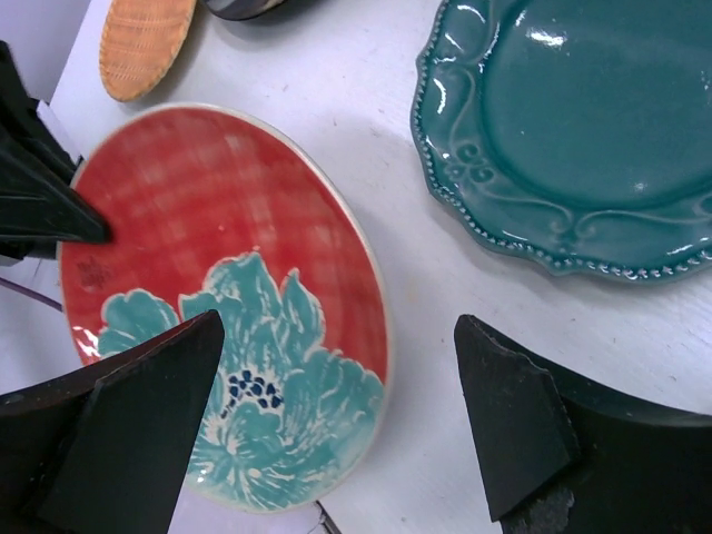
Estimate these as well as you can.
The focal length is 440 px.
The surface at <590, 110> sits 20.5cm from the camera.
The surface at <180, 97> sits 42.7cm from the camera.
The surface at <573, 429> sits 6.9cm from the camera.
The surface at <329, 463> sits 21.2cm from the camera.
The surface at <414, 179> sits 26.5cm from the camera.
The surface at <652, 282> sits 17.3cm from the camera.
